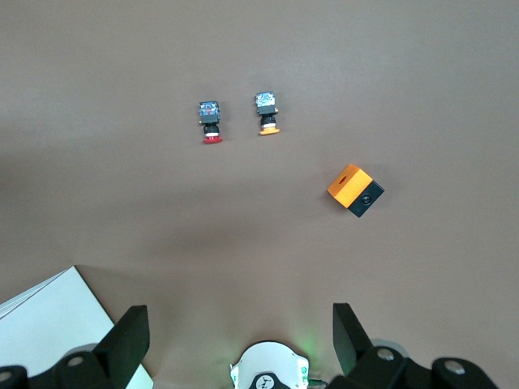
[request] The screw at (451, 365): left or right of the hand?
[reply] Confirmed: right.
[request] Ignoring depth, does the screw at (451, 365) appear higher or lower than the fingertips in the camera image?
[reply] In the camera image, the screw at (451, 365) appears lower than the fingertips.
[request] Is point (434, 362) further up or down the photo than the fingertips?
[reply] In the photo, point (434, 362) appears further down.
